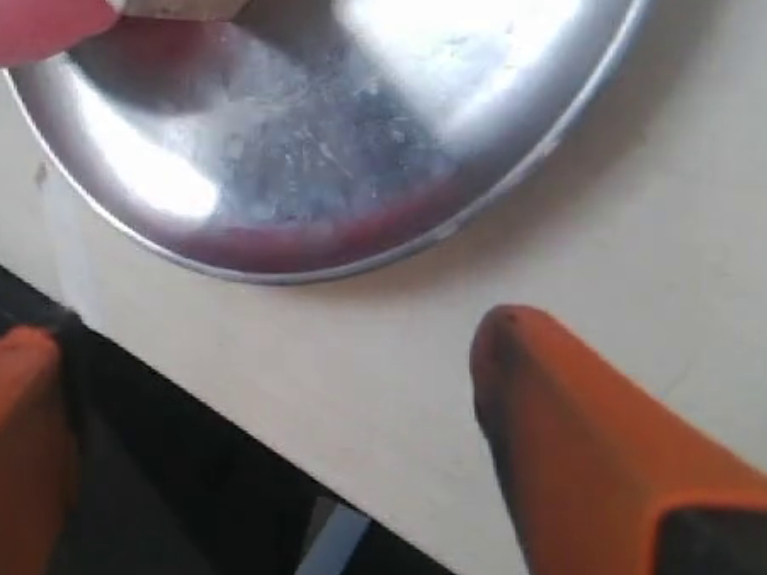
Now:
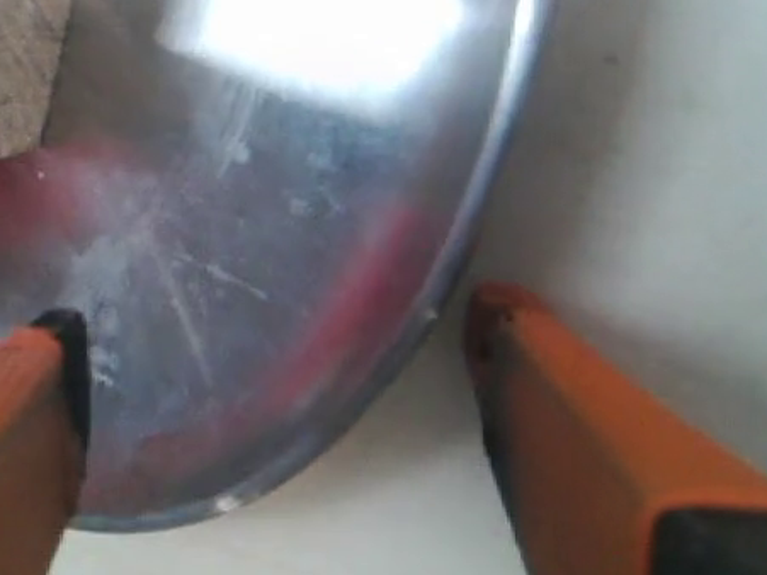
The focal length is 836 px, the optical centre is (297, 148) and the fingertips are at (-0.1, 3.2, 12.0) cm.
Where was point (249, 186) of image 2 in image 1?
[368, 109]
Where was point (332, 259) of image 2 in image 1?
[404, 173]
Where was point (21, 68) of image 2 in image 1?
out of view
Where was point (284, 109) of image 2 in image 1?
[410, 76]
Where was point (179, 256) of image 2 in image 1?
[303, 130]
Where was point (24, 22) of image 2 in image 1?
out of view
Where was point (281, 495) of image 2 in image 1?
[313, 290]
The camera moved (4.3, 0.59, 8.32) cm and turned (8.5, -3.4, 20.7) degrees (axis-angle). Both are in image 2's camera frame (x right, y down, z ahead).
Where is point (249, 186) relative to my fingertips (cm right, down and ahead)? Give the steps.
In image 1: (368, 109)
Lens distortion: small
Corrected for the turn = (368, 109) rotated by (-8.5, 3.4, -20.7) degrees = (421, 199)
Parallax in x = 421 - 249 = 172 px
Pixels from centre = 421 - 297 = 124 px
Depth = (focal length * move right - pixels from centre * move ahead) / parallax = (836 * 4.3 - 124 * 8.32) / 172 = (3594.8 - 1031.68) / 172 = 2563.12 / 172 = 14.9 cm
Right of the camera = (x - centre x) * depth / focal length = (249 - 297) * 14.9 / 836 = -0.9 cm
Down from the camera = (y - centre y) * depth / focal length = (186 - 148) * 14.9 / 836 = 0.7 cm
Offset = (right, down, depth) - fingertips = (-0.9, 0.7, 14.9) - (-0.1, 3.2, 12.0) = (-0.8, -2.5, 2.9) cm
Would the fingertips close on that exact spot? no
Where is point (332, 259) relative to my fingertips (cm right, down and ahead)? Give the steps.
In image 1: (404, 173)
Lens distortion: small
Corrected for the turn = (404, 173) rotated by (-8.5, 3.4, -20.7) degrees = (480, 247)
Parallax in x = 480 - 332 = 148 px
Pixels from centre = 480 - 297 = 183 px
Depth = (focal length * move right - pixels from centre * move ahead) / parallax = (836 * 4.3 - 183 * 8.32) / 148 = (3594.8 - 1522.56) / 148 = 2072.24 / 148 = 14.0 cm
Right of the camera = (x - centre x) * depth / focal length = (332 - 297) * 14.0 / 836 = 0.6 cm
Down from the camera = (y - centre y) * depth / focal length = (259 - 148) * 14.0 / 836 = 1.9 cm
Offset = (right, down, depth) - fingertips = (0.6, 1.9, 14.0) - (-0.1, 3.2, 12.0) = (0.7, -1.3, 2.0) cm
Would the fingertips close on that exact spot? no
